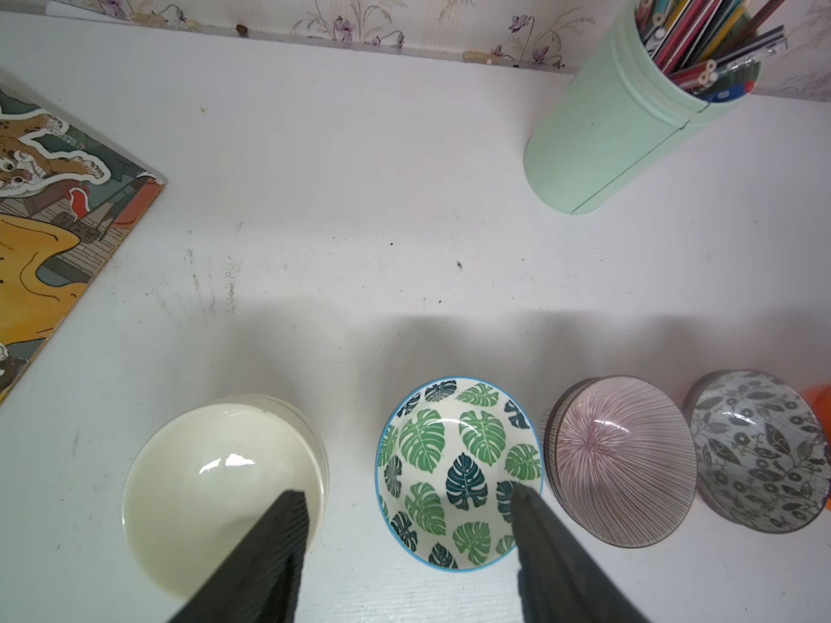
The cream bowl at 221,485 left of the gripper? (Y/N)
Y
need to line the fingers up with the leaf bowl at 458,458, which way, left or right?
right
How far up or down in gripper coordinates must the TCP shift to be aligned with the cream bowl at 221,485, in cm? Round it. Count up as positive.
-13
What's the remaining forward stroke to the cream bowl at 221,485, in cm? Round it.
10
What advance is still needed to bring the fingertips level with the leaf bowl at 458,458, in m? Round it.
0.14
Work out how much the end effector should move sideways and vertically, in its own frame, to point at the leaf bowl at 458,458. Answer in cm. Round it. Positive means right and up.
[4, -15]
